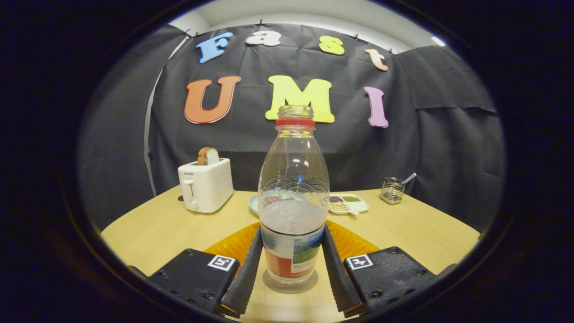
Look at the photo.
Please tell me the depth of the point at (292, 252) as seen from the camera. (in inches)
4.0 inches
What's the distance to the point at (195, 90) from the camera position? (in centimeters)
63.0 centimeters
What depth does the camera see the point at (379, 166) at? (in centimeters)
76.0 centimeters
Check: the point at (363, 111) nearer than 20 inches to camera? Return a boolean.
False
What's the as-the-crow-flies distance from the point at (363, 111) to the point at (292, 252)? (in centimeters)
86.1 centimeters
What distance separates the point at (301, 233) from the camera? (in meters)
0.100 meters
